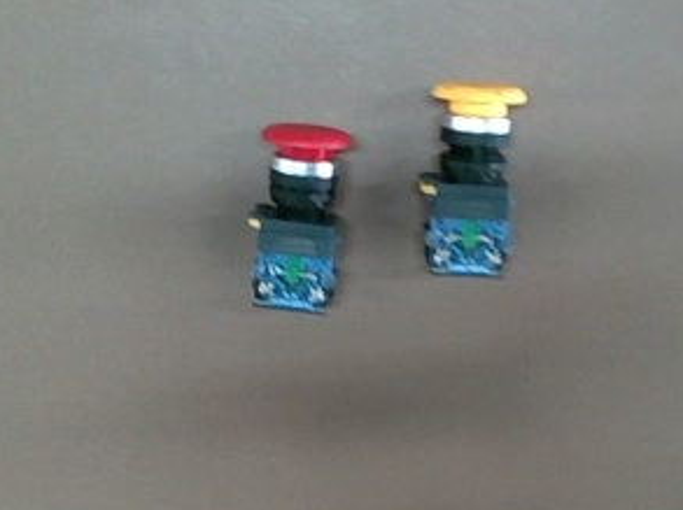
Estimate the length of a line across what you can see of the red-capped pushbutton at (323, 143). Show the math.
Actual span ≈ 3.4 cm
Opposite edges: (271, 143), (353, 143)
Apparent span = 353 − 271 = 82 px
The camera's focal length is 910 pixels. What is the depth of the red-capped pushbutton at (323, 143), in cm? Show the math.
Distance from the camera = focal length × actual span ÷ apparent span = 910 × 3.4 ÷ 82 = 37.7 cm
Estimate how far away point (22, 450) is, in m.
0.448
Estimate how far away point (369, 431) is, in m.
0.442
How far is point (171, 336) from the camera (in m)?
0.429
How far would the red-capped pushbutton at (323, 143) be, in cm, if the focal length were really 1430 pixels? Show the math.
Distance from the camera = focal length × actual span ÷ apparent span = 1430 × 3.4 ÷ 82 = 59.3 cm
